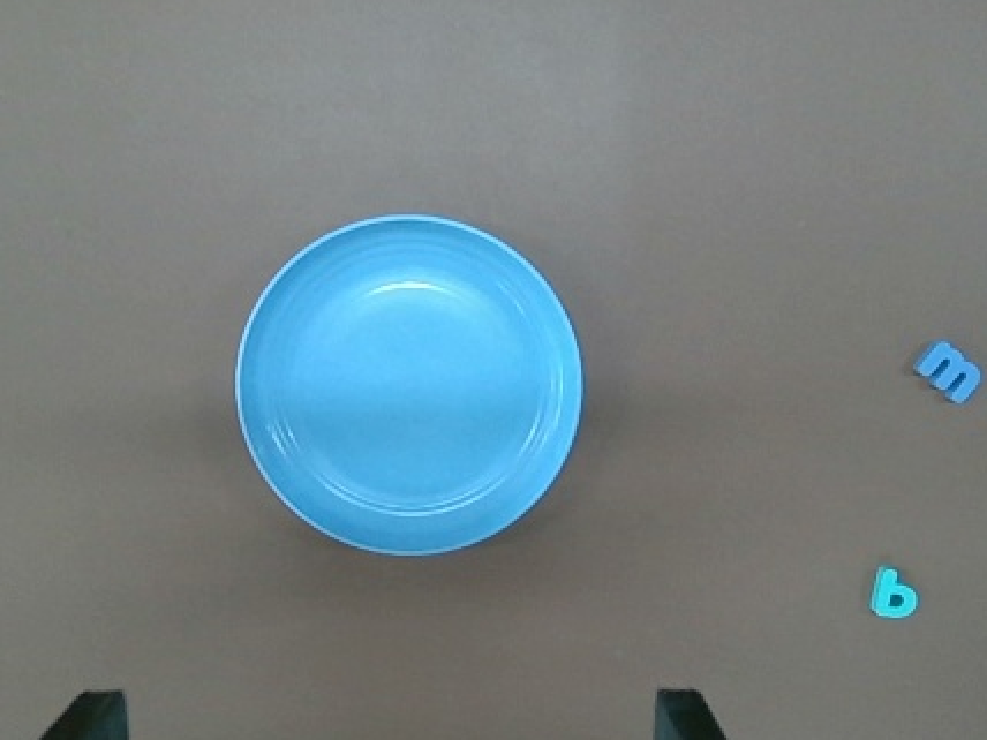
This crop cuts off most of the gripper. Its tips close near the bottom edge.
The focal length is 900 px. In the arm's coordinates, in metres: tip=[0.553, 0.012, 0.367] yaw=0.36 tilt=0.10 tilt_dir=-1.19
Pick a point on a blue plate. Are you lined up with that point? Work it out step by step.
Blue plate: pixel (409, 360)
Spot straight below the gripper: (431, 358)
Error right in the picture ≈ -0.013 m
Error up in the picture ≈ -0.001 m
Picture right, in the arm's axes = (cos(yaw), sin(yaw)) = (cos(0.36), sin(0.36)) = (0.936, 0.352)
Picture up, in the arm's axes = (-sin(yaw), cos(yaw)) = (-0.352, 0.936)
Move = error right × picture right + error up × picture up = -0.013 × (0.936, 0.352) + (-0.001) × (-0.352, 0.936) = (-0.012, -0.006) m
New position = tip + move = (0.553, 0.012) + (-0.012, -0.006) = (0.541, 0.006) m
Length of the move = √((-0.012)² + (-0.006)²) = 0.013 m
Lined up (within 0.02 m)? 0.013 < 0.02, so yes
